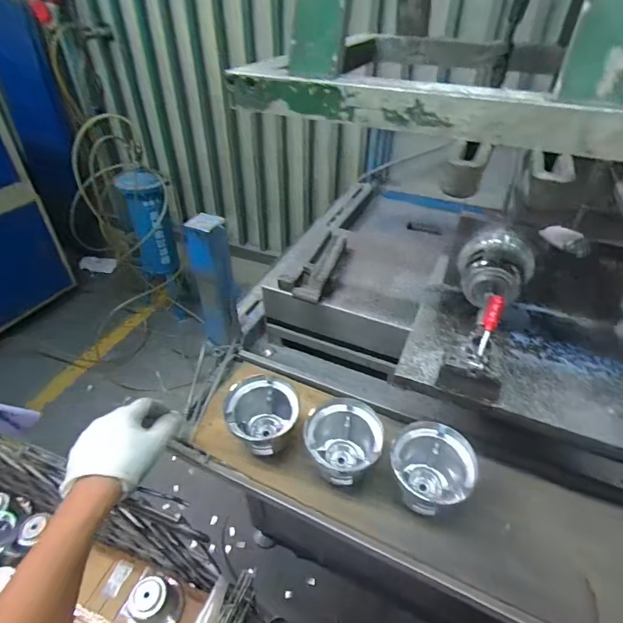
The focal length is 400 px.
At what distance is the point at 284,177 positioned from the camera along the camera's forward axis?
1635mm

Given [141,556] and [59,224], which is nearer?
[141,556]

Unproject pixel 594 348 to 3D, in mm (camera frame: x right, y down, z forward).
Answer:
(357, 46, 499)

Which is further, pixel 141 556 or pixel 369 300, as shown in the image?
pixel 141 556

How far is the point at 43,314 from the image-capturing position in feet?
5.931

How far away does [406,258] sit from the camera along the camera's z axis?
0.744 metres

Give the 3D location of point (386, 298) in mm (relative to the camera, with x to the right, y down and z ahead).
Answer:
(126, -22, 663)

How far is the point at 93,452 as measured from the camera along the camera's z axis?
435 millimetres

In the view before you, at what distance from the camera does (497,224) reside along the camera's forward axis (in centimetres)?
51.6

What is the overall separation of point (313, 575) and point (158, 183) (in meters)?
1.391

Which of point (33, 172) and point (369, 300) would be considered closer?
point (369, 300)

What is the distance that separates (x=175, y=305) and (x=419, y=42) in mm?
1435

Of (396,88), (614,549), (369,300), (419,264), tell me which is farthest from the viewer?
(419,264)

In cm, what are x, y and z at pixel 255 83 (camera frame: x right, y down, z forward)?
(-5.6, -23.0, 40.0)

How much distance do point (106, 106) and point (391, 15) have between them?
1.427m

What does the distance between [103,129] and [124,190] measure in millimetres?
498

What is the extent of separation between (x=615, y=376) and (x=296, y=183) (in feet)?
4.521

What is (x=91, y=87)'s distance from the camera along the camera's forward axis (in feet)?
5.010

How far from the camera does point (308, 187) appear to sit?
162.5 cm

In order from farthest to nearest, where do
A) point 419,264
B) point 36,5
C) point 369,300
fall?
point 36,5, point 419,264, point 369,300

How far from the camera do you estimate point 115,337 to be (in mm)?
1667

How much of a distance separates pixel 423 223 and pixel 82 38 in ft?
4.507

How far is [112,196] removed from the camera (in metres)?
1.794
